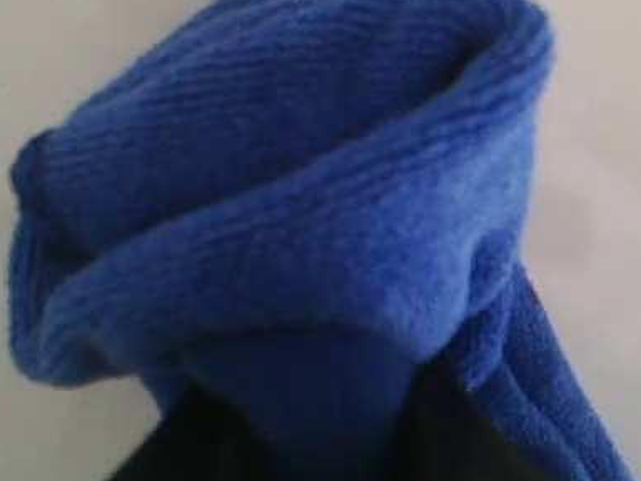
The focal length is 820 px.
Input: Give the 3D distance separating the spot at pixel (x=15, y=451) and the spot at pixel (x=12, y=408). Use centimeters. Tell me briefly.
Output: approx 0.8 centimeters
Input: Which is closer to where the photo was taken from, the spot at pixel (x=192, y=388) or the spot at pixel (x=37, y=468)? Tell me briefly.
Output: The spot at pixel (x=192, y=388), I think.
Input: Which sits in front relative to the camera, the spot at pixel (x=10, y=411) or the spot at pixel (x=311, y=298)? Tell me briefly.
Output: The spot at pixel (x=311, y=298).
Input: For this image, determine the depth of the spot at pixel (x=15, y=451). Use centimeters. Answer in a sentence.
Output: That's 14.6 centimeters.
Input: Quick one: the spot at pixel (x=394, y=318) or the spot at pixel (x=12, y=408), which is farther out from the camera? Tell me briefly.
Output: Probably the spot at pixel (x=12, y=408).
